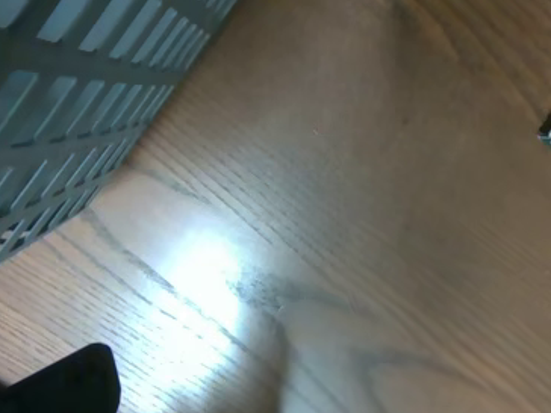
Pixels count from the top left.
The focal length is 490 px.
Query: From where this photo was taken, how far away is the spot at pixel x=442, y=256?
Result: 0.346 meters
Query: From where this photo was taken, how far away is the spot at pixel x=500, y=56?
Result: 0.320 meters
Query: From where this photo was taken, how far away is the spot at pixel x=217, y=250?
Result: 0.363 meters
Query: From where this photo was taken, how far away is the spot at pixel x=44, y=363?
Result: 0.390 meters
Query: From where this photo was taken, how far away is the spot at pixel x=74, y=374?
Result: 0.092 meters
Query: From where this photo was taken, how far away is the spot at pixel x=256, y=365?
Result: 0.374 meters
